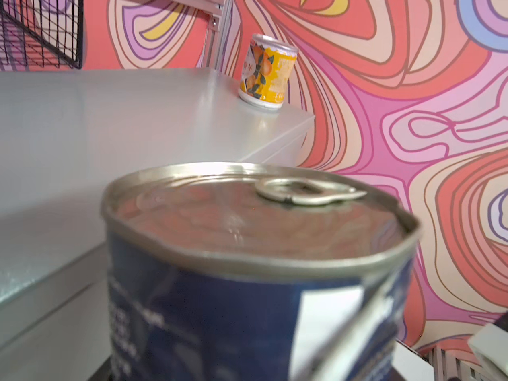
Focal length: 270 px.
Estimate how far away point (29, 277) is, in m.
0.10
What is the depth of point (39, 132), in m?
0.18
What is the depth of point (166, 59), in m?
0.57
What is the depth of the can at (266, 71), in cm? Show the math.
True span ≈ 6.2 cm
Endpoints: (243, 65), (288, 78)
Span in pixels = √((288 - 243)² + (78 - 65)²) = 47 px
Depth = focal length · true span / span in pixels = 270 · 6.2 / 47 = 35.6 cm
